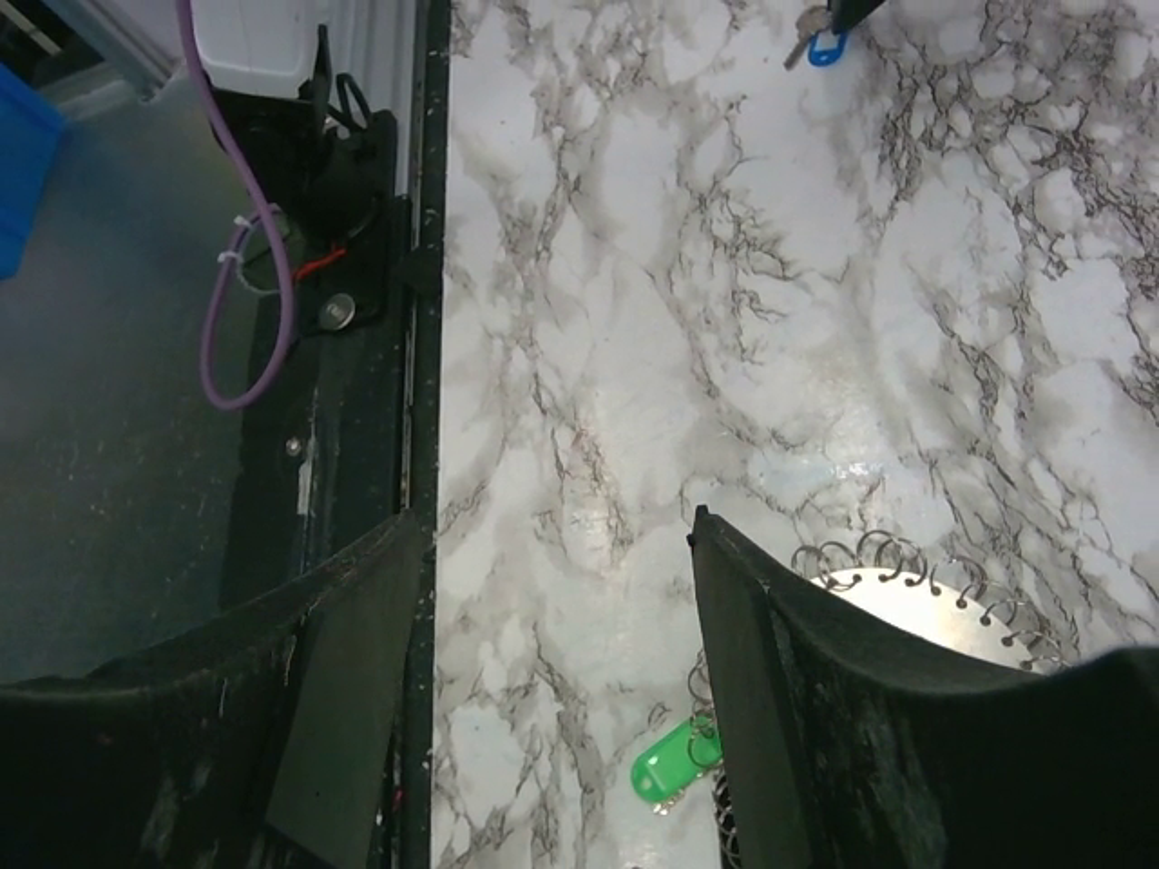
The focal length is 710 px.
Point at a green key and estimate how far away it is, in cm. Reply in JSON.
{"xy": [685, 752], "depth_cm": 32.9}
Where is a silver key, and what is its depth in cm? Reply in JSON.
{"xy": [806, 31], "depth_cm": 46.7}
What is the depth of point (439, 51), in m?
0.59
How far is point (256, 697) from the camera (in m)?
0.07
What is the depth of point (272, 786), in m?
0.08
